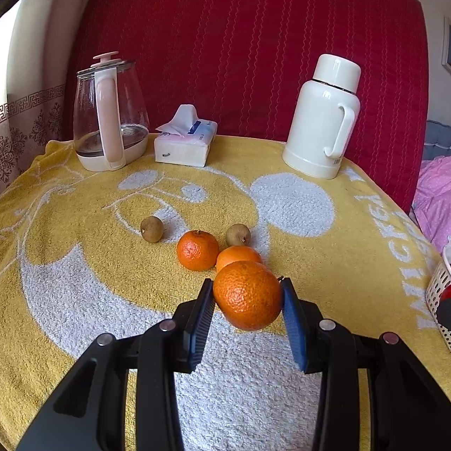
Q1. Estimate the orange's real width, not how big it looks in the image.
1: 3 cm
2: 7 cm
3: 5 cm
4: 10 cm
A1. 1

